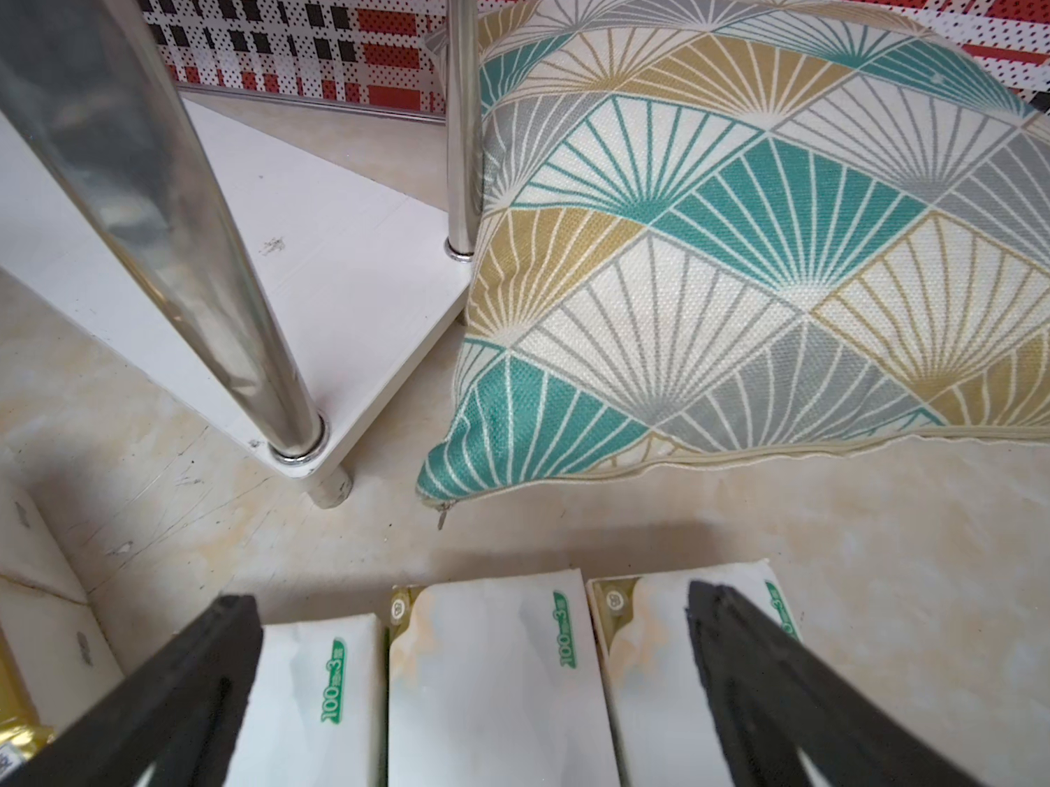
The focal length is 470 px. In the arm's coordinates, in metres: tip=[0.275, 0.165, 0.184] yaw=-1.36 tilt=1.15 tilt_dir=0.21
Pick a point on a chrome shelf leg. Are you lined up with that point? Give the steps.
Chrome shelf leg: pixel (202, 239)
Where the gripper would land, going straight down: (476, 700)
Offset right in the image ≈ -0.081 m
Offset up in the image ≈ 0.092 m
Image right, in the arm's axes = (cos(yaw), sin(yaw)) = (cos(-1.36), sin(-1.36)) = (0.209, -0.978)
Image up, in the arm's axes = (-sin(yaw), cos(yaw)) = (0.978, 0.209)
Move = offset right * image right + offset up * image up = -0.081 * (0.209, -0.978) + 0.092 * (0.978, 0.209) = (0.073, 0.098) m
Goal = tip + move = (0.275, 0.165) + (0.073, 0.098) = (0.348, 0.263) m
Distance to move = sqrt(0.073^2 + 0.098^2) = 0.122 m
Lined up (within 0.02 m)? 0.122 >= 0.02, so no
